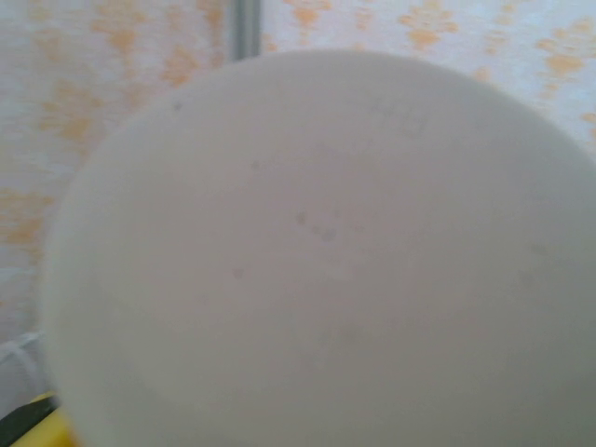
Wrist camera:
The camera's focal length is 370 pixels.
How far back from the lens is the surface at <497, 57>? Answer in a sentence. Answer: The estimated depth of the surface at <497, 57> from the camera is 38.9 centimetres.
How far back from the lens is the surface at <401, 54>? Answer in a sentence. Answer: The estimated depth of the surface at <401, 54> from the camera is 42.6 centimetres.
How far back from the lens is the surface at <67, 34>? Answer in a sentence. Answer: The estimated depth of the surface at <67, 34> from the camera is 28.0 centimetres.
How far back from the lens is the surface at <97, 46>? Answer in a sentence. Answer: The estimated depth of the surface at <97, 46> from the camera is 30.6 centimetres.
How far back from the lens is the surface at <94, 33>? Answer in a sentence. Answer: The estimated depth of the surface at <94, 33> from the camera is 29.9 centimetres.
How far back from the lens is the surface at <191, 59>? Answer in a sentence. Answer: The estimated depth of the surface at <191, 59> from the camera is 41.7 centimetres.
